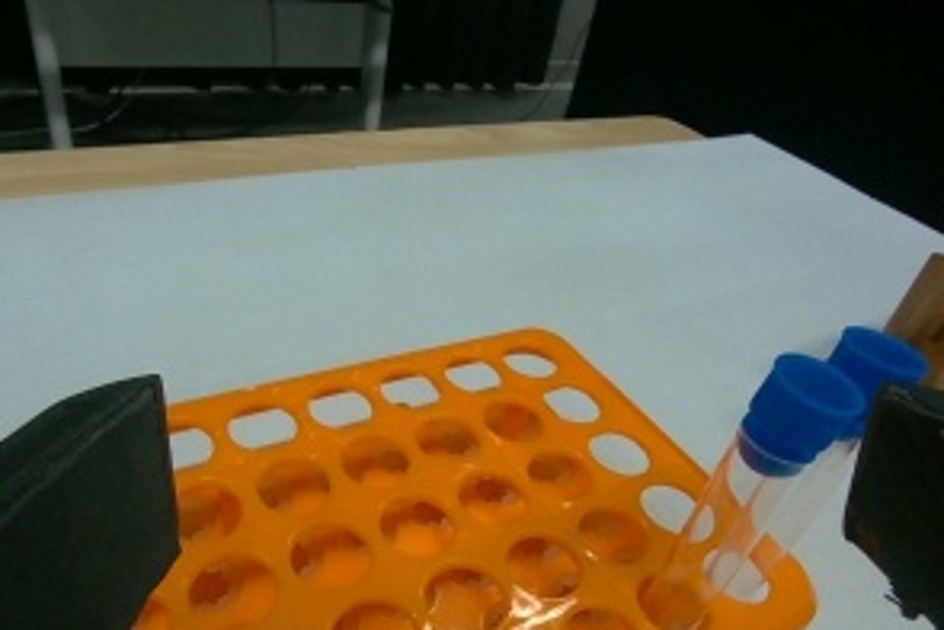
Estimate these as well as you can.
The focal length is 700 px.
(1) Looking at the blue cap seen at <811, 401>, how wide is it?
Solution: roughly 1.5 centimeters
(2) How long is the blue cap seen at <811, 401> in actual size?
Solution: roughly 2.4 centimeters
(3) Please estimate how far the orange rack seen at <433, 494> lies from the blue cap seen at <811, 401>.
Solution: roughly 9.2 centimeters
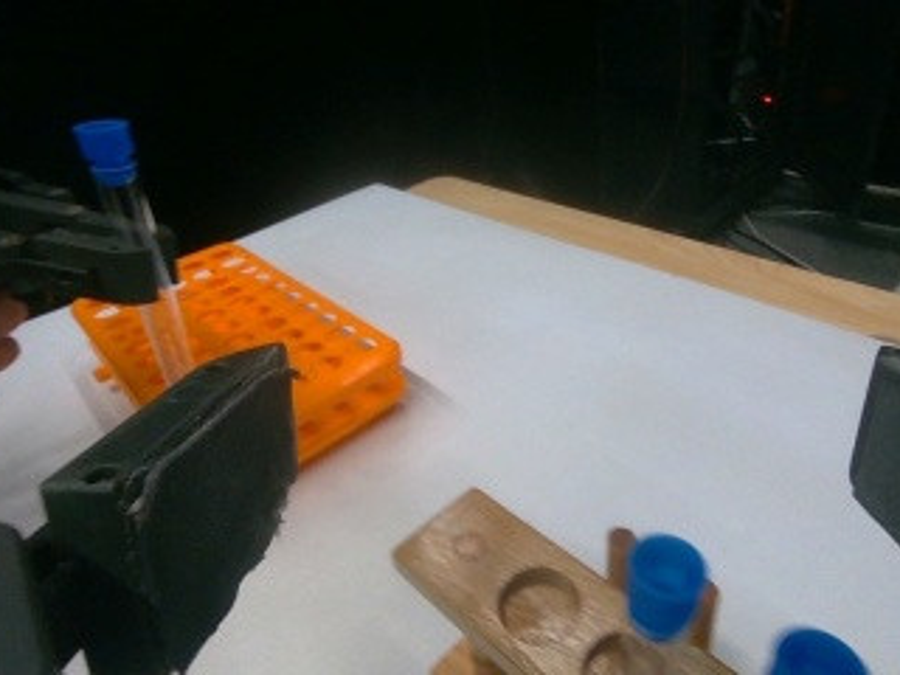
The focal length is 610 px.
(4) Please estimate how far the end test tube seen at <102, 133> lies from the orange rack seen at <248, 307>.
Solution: roughly 20.4 centimeters
